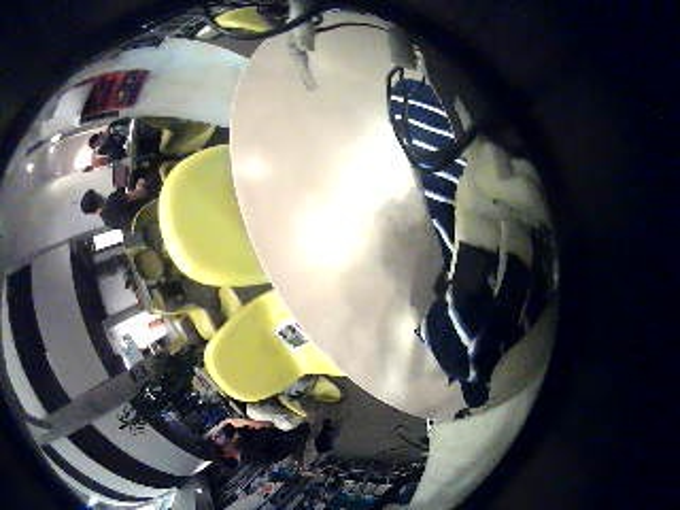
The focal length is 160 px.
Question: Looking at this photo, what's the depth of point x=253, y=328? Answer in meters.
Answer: I'd estimate 0.733 m.

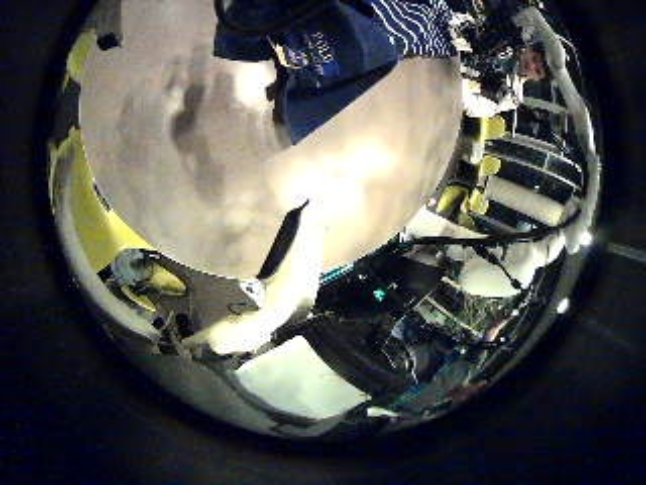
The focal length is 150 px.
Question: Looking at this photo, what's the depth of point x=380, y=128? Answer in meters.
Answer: I'd estimate 0.221 m.

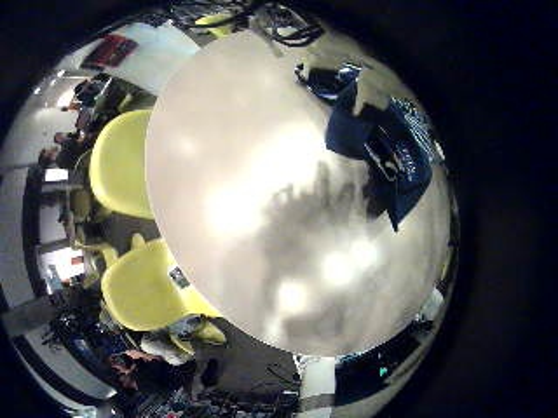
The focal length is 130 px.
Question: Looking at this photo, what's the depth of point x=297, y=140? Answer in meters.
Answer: I'd estimate 0.133 m.

